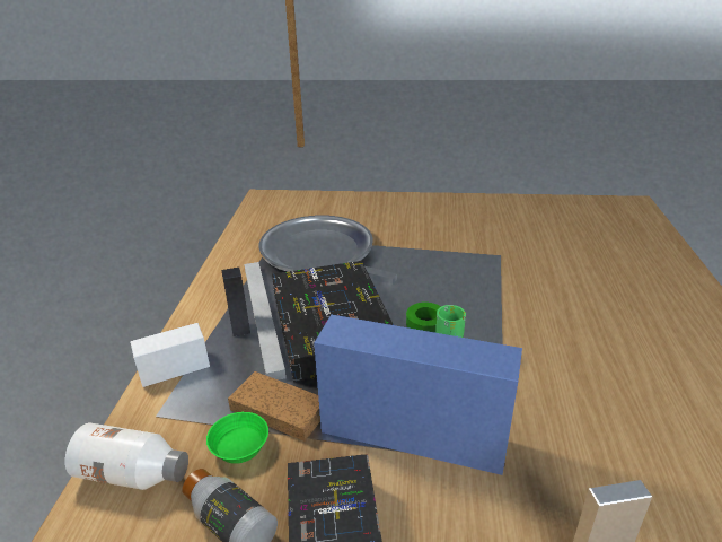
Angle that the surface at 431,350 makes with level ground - 0 deg
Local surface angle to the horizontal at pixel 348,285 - 0 deg
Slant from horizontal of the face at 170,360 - 90 deg
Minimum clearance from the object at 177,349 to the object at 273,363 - 2.7 in
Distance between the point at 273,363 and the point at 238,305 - 4.0 in
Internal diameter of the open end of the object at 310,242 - 7.5 in
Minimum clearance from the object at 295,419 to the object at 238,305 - 4.1 in
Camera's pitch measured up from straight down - 58 deg
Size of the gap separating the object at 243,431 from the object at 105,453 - 0.9 in
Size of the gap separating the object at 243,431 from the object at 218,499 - 0.9 in
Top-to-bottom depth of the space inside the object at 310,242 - 0.7 in
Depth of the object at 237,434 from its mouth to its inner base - 0.6 in
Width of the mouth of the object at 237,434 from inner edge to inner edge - 2.5 in
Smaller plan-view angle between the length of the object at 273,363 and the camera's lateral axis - 74 deg
